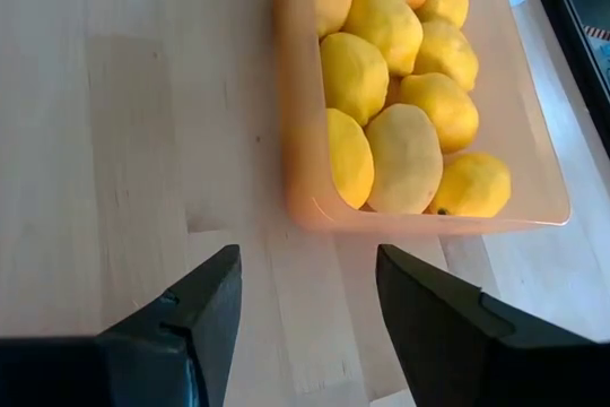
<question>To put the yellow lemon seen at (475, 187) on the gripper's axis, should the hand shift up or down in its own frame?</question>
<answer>down</answer>
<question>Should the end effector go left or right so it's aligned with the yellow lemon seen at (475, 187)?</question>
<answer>right</answer>
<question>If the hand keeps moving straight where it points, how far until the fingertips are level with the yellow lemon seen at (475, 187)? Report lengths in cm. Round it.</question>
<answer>14 cm</answer>
